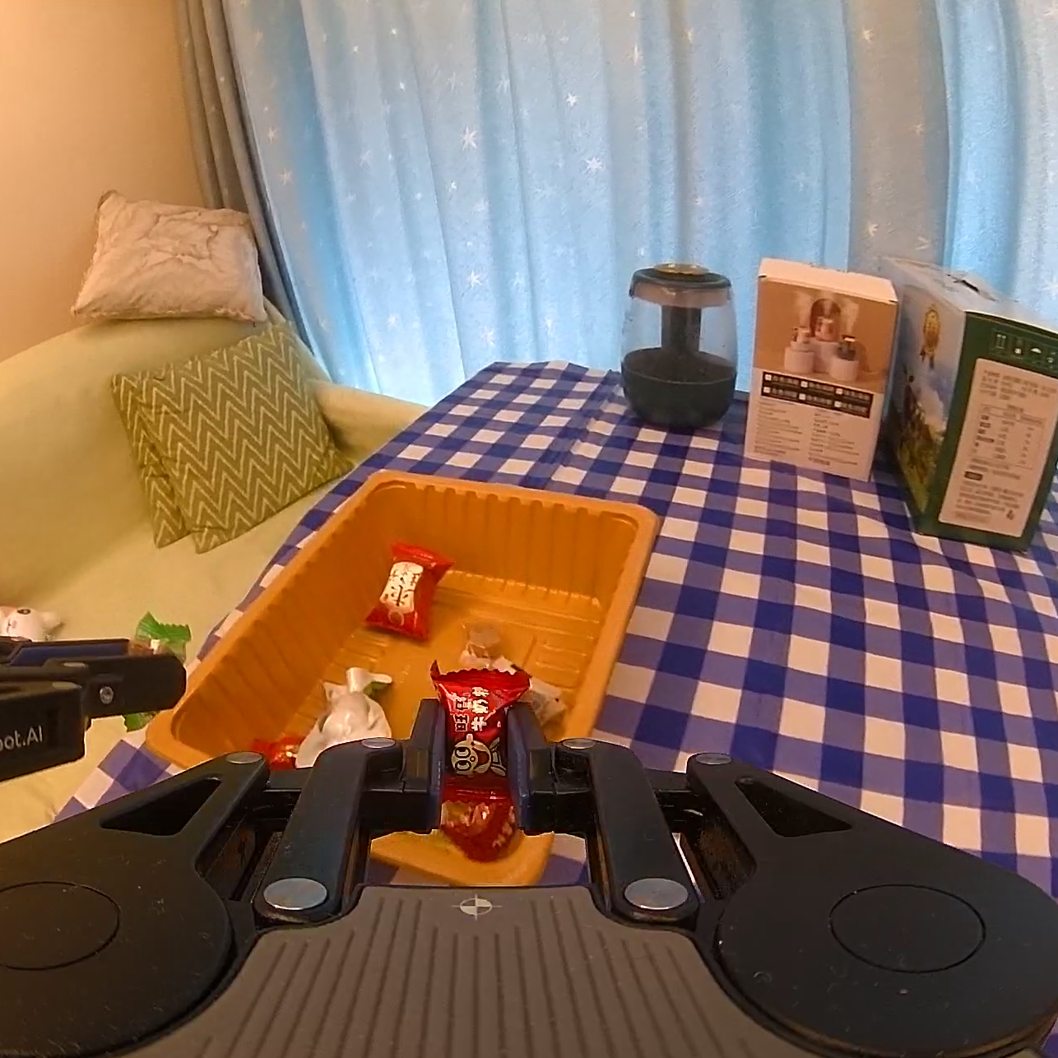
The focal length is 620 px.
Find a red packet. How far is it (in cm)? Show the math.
Location: (405, 589)
Opposite edges: (394, 634), (423, 547)
Size in pixels = √((423 − 394)² + (634 − 547)²) = 92 px
Real size ≈ 6.4 cm
Depth = focal length × real size ÷ size in pixels = 620 × 6.4 ÷ 92 = 43.1 cm
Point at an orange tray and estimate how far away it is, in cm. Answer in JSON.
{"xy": [629, 576], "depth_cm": 34.8}
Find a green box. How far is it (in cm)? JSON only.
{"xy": [986, 410], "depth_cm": 35.0}
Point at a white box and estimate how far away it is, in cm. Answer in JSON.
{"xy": [817, 366], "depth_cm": 47.8}
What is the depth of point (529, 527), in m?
0.427
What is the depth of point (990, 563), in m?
0.392
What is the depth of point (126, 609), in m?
1.013
